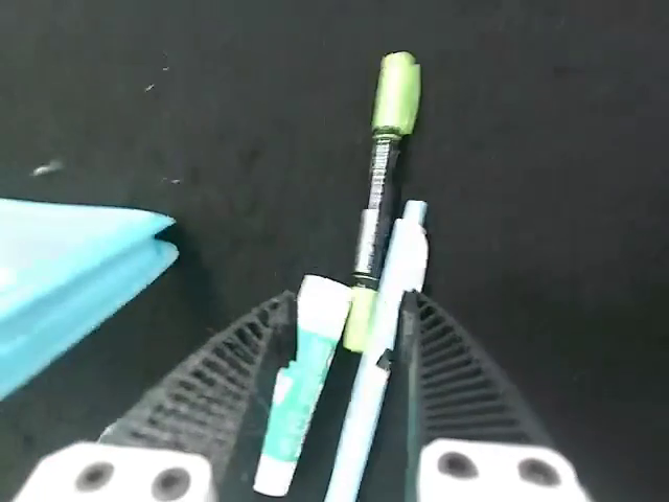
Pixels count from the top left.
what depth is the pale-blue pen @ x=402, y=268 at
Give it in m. It's 0.188 m away.
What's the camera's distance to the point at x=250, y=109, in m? 0.232 m or so.
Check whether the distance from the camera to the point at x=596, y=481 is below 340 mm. yes
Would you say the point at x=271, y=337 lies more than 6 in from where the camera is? no
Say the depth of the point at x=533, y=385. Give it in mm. The point at x=533, y=385 sits about 177 mm away.
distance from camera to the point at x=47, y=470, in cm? Depth: 7.2 cm.
